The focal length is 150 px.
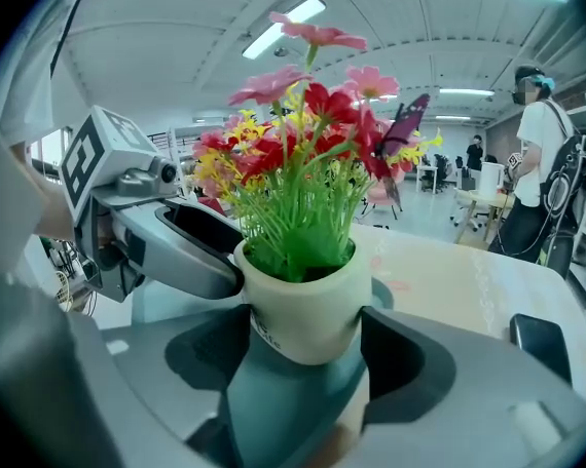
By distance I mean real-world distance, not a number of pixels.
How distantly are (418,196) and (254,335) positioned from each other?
4.523 metres

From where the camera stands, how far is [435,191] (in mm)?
3347

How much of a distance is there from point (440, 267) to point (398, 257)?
0.214 ft

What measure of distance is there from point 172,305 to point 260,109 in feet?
13.497

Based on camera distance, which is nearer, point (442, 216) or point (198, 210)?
point (198, 210)

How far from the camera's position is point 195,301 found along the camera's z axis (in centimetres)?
19.1

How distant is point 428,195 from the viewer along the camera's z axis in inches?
125.63

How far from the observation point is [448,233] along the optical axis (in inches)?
60.12

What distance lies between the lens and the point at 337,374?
0.307 ft

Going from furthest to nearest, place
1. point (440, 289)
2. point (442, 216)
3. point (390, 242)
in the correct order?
point (442, 216)
point (390, 242)
point (440, 289)

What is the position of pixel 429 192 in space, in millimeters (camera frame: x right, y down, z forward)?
(3852, -1203, 3451)

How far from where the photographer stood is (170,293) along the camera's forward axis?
210mm

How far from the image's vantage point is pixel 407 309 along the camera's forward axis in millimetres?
128

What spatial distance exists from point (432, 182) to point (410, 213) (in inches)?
105.97

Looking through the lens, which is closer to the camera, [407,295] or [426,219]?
[407,295]

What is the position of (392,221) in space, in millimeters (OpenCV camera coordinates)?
(1532, -202, 2147)

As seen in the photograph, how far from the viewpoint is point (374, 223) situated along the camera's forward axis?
218.7cm

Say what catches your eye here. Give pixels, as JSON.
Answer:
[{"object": "cream pot", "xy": [303, 278]}]
